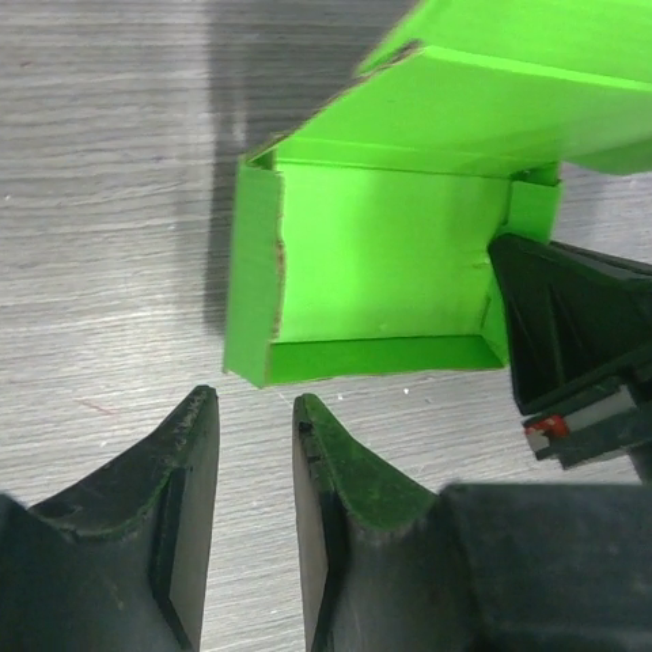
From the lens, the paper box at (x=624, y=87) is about 14.2 cm away.
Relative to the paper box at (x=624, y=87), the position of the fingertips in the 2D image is lower.
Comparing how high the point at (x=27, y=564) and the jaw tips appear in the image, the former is lower.
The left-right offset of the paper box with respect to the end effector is 9.1 cm to the right.
